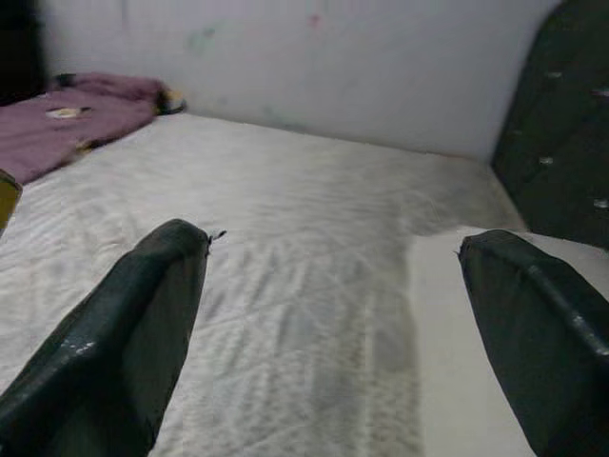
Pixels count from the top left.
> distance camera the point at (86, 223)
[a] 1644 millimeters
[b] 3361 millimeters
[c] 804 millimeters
c
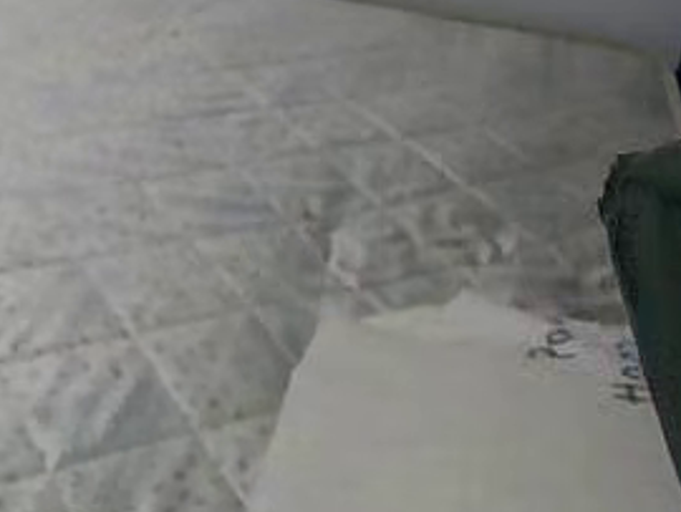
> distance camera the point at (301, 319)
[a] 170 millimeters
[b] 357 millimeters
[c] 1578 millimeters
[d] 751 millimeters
d
